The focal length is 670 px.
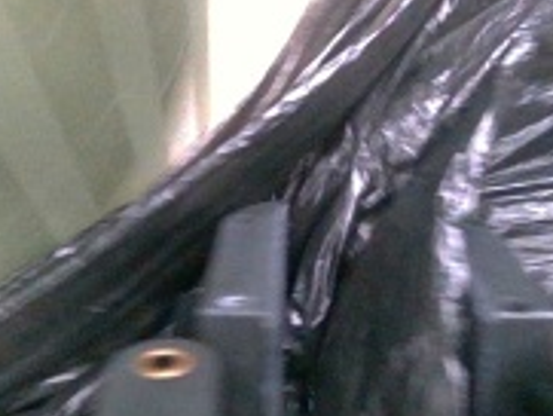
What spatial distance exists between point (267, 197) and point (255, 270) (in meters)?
0.024

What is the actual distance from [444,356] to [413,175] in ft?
0.114

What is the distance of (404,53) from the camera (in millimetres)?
112

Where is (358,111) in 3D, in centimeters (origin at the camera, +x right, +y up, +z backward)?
(1.4, 1.6, -10.9)

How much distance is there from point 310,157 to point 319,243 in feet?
0.050

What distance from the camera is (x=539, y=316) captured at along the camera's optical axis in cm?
7.3

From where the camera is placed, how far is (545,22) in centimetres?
11.4

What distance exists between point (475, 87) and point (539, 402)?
5.8 centimetres

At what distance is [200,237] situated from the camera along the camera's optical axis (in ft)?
0.332

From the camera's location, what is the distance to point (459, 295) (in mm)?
80

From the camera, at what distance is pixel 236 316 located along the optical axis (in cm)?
7.5

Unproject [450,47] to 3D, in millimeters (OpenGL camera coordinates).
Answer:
(29, 27, -112)

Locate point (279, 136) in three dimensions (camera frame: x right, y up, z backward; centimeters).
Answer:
(0.0, 1.1, -10.2)

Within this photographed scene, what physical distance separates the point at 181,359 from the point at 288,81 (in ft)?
0.168

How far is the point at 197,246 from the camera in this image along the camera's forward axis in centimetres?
10.1

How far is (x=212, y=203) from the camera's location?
101 millimetres

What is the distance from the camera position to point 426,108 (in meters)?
0.107
